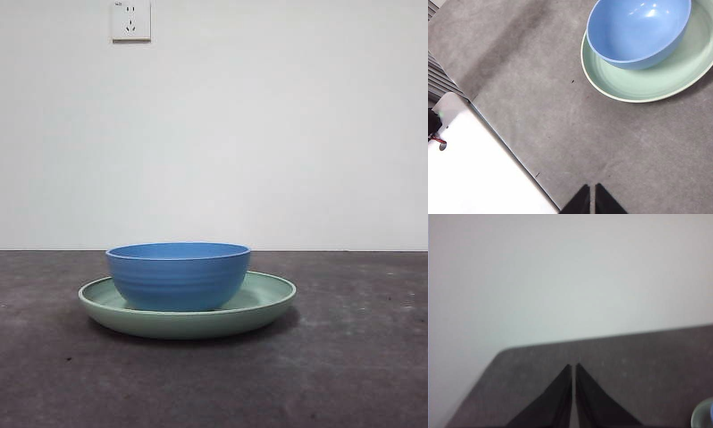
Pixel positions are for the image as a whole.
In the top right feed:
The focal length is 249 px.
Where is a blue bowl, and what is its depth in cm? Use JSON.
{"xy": [639, 29], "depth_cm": 37.4}
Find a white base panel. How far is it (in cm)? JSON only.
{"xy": [471, 189], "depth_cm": 41.8}
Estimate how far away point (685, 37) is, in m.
0.34
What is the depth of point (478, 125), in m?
0.46
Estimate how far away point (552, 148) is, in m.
0.38
